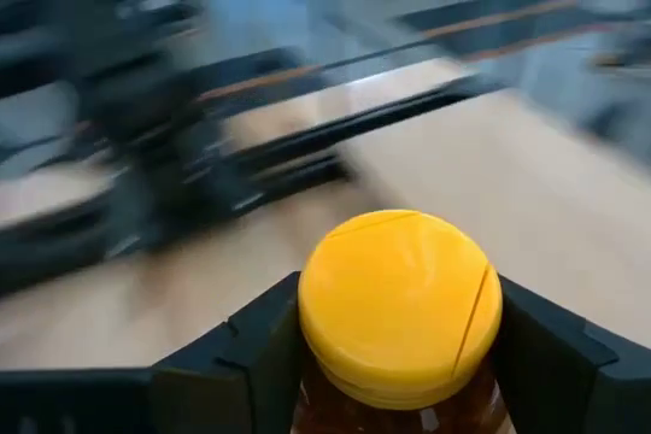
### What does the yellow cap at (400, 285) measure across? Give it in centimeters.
4.2

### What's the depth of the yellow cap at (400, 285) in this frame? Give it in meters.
0.084

